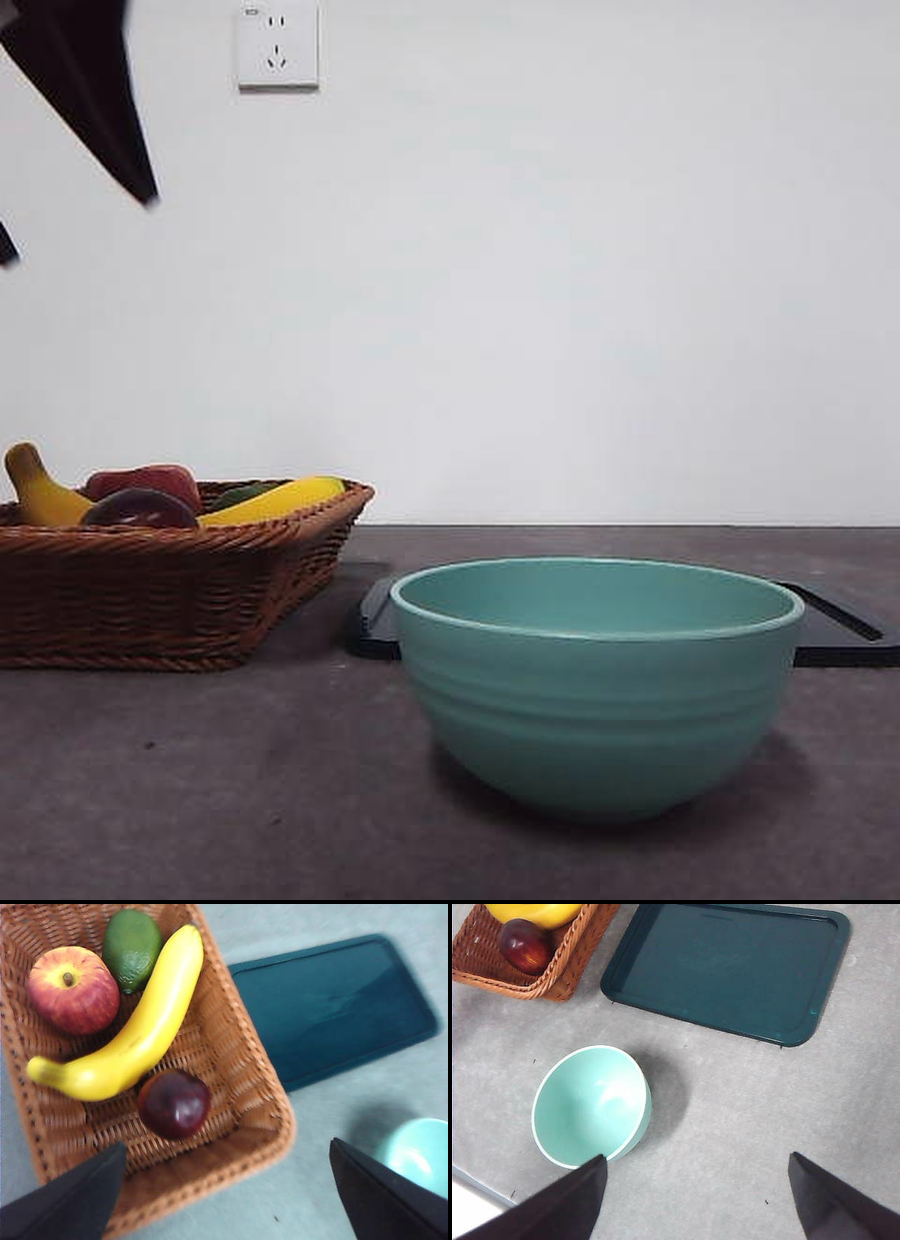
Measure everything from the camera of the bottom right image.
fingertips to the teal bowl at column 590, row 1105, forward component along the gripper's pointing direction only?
23.9 cm
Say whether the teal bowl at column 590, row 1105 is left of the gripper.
yes
